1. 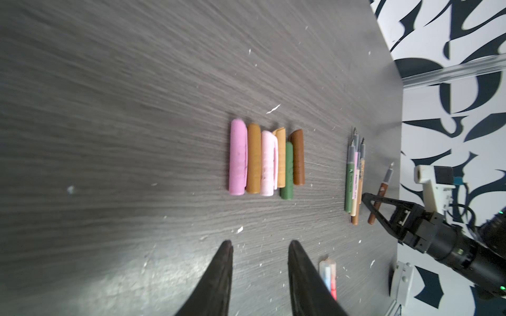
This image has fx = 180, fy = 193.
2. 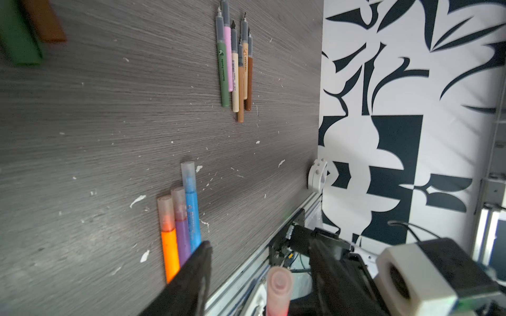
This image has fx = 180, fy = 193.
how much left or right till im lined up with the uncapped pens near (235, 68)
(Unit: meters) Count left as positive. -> +0.033
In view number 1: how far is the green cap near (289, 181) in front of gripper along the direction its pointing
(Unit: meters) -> 0.094
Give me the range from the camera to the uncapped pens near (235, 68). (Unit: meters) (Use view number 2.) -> 0.266
